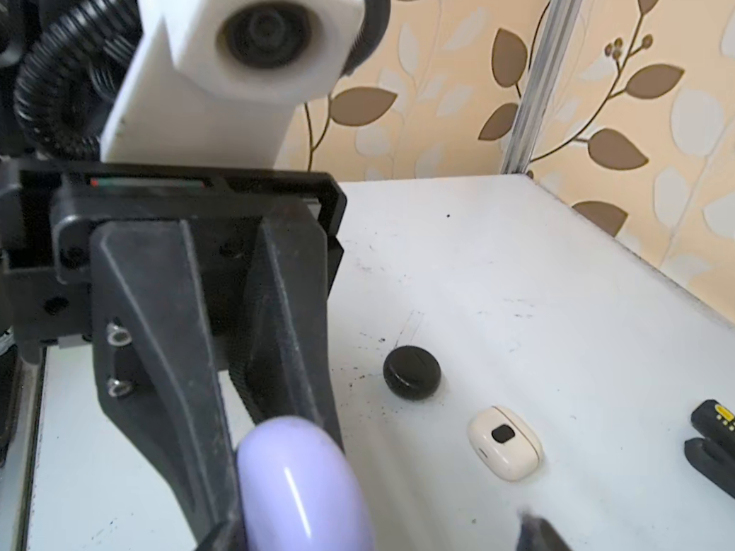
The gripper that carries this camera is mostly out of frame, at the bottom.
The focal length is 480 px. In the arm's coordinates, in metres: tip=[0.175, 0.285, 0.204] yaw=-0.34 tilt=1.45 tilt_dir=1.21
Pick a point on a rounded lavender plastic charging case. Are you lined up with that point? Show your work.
Rounded lavender plastic charging case: pixel (309, 528)
Where the gripper would land if it went straight down: (375, 547)
Error right in the picture ≈ -0.013 m
Error up in the picture ≈ 0.000 m
Picture right, in the arm's axes = (cos(yaw), sin(yaw)) = (cos(-0.34), sin(-0.34)) = (0.943, -0.333)
Picture up, in the arm's axes = (-sin(yaw), cos(yaw)) = (0.333, 0.943)
Move = error right · picture right + error up · picture up = -0.013 · (0.943, -0.333) + 0.000 · (0.333, 0.943) = (-0.012, 0.004) m
New position = tip + move = (0.175, 0.285) + (-0.012, 0.004) = (0.163, 0.289) m
Length of the move = √((-0.012)² + 0.004²) = 0.013 m
Lined up (within 0.02 m)? 0.013 < 0.02, so yes
